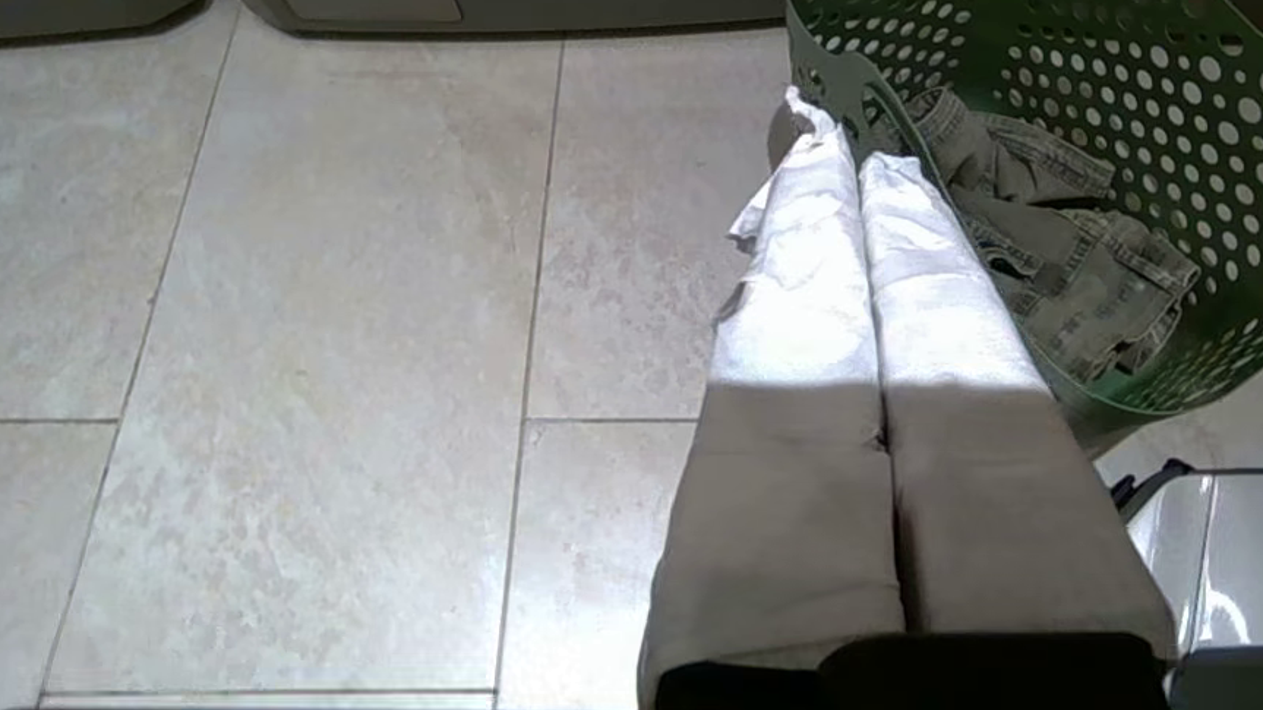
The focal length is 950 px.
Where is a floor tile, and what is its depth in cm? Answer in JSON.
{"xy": [294, 564], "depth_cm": 72.7}
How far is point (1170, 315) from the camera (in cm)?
76.3
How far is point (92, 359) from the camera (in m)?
0.80
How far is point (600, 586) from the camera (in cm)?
72.1
